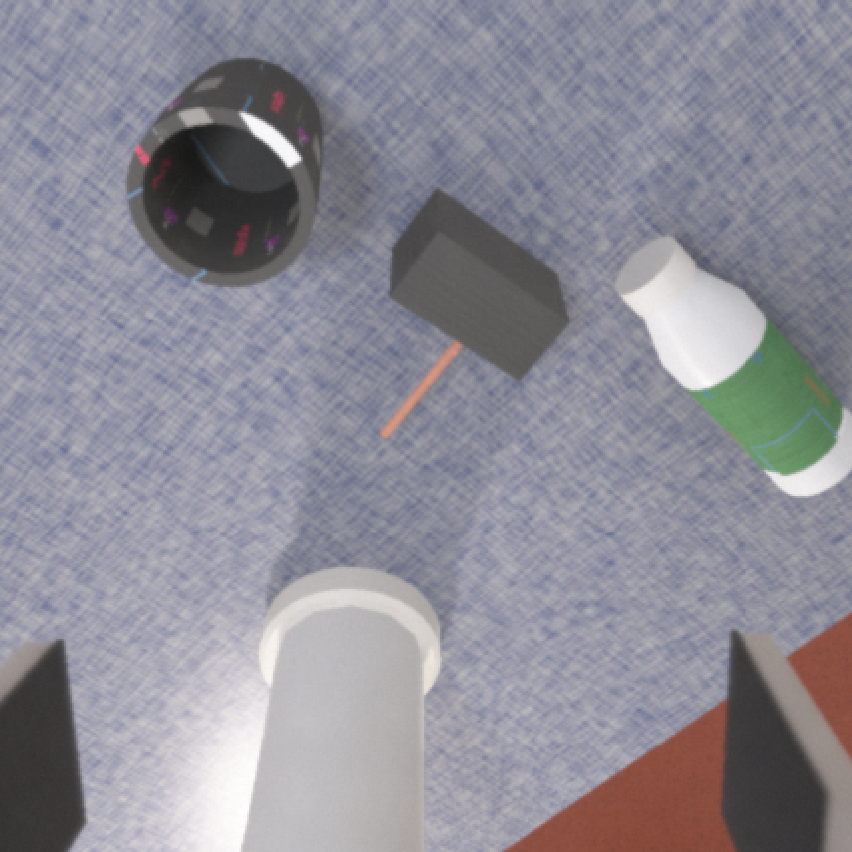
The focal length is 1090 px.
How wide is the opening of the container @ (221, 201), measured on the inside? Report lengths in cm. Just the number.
4.9
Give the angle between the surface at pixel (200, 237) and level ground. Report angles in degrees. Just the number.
89
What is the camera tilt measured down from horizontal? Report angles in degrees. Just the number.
59
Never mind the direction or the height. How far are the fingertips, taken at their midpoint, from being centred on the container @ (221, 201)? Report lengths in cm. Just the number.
6.8
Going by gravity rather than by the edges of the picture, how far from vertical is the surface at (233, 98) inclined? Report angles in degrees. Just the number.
0
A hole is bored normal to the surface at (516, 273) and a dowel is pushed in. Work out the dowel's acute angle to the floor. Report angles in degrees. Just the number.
1
